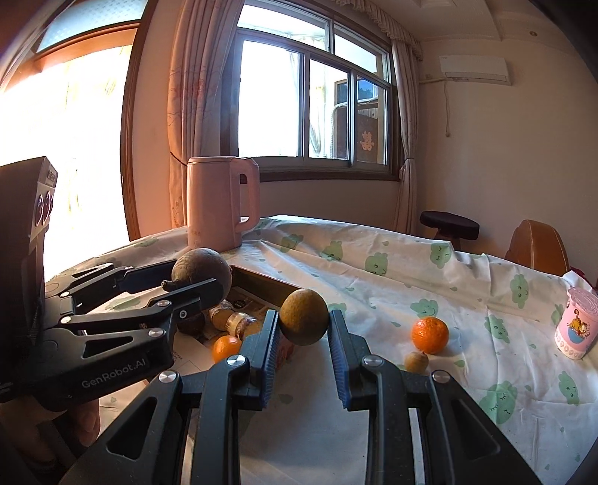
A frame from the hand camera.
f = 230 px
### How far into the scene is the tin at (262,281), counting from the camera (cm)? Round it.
30cm or so.

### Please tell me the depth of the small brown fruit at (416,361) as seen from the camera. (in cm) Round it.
Depth: 19cm.

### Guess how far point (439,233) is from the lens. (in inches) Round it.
Around 70in.

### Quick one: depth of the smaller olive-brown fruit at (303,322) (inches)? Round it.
4in.

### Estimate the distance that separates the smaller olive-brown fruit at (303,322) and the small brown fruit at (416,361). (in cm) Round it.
16cm

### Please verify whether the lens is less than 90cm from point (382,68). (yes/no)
no

